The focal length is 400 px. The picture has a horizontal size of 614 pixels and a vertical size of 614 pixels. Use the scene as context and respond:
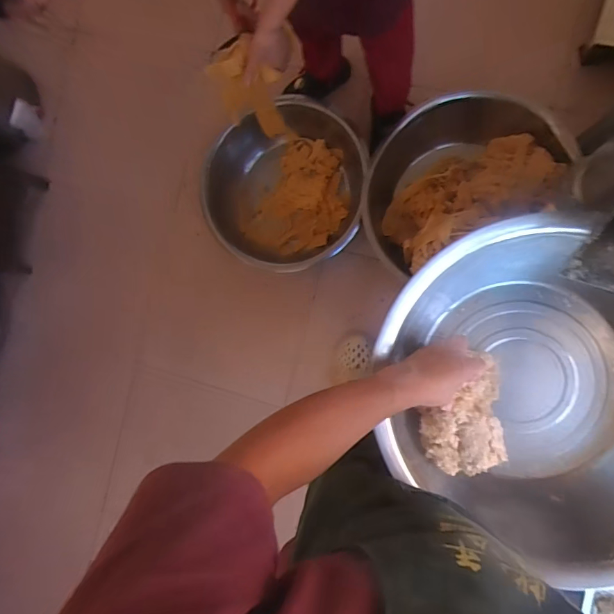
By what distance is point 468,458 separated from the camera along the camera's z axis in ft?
1.90

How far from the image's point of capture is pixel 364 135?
1361 millimetres

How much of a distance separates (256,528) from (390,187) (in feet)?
4.37

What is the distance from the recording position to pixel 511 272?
2.106 feet

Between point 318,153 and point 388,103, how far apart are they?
27.3 cm

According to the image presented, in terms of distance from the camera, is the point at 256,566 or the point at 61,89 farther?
the point at 61,89

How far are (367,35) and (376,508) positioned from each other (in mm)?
1131

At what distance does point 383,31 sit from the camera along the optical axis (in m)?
1.06

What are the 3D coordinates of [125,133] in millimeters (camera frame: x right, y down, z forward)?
(-778, -745, 1733)

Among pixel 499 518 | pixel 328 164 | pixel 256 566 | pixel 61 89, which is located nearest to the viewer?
pixel 256 566

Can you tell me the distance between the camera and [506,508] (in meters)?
0.57

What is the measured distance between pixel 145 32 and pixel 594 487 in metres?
2.10

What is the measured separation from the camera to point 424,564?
12.28 inches

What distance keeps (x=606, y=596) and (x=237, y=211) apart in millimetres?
1347

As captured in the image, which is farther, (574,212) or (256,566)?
(574,212)

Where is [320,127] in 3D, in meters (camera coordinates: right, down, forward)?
(0.045, -0.591, 1.332)

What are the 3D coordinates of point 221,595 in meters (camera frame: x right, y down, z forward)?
(-0.049, 0.166, 0.232)

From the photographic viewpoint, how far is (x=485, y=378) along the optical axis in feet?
2.03

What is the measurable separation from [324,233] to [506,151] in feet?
1.99

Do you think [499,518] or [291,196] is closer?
[499,518]

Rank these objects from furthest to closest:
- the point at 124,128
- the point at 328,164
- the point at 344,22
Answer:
1. the point at 124,128
2. the point at 328,164
3. the point at 344,22

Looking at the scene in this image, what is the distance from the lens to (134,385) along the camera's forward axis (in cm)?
149.2

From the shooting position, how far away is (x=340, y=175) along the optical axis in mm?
1354
